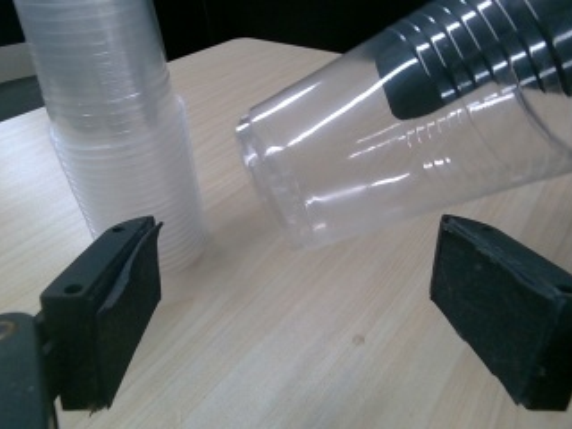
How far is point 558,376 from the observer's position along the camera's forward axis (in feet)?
0.238

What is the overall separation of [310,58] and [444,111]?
0.462 metres

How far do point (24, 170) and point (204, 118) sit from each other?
17.7cm

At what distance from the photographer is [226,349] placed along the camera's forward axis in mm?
195

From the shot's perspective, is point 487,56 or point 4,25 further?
point 4,25

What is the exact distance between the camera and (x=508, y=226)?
269 millimetres

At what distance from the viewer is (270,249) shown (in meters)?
0.252

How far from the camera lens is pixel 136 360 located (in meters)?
0.190

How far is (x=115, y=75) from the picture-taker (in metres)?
0.166

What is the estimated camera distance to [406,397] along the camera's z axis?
0.584ft

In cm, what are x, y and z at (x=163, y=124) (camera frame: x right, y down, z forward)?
(-6.2, -4.5, 19.1)

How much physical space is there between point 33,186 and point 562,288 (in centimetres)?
35.6

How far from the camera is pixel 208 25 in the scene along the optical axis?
1.468 meters

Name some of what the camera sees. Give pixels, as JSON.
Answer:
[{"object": "clear plastic cup", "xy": [379, 170]}]

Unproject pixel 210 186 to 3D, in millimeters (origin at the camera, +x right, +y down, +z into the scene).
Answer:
(-61, -22, 308)

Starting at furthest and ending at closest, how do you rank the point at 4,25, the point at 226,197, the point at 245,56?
the point at 4,25
the point at 245,56
the point at 226,197

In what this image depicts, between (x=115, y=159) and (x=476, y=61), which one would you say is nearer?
(x=476, y=61)

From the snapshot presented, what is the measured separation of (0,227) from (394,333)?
278 millimetres
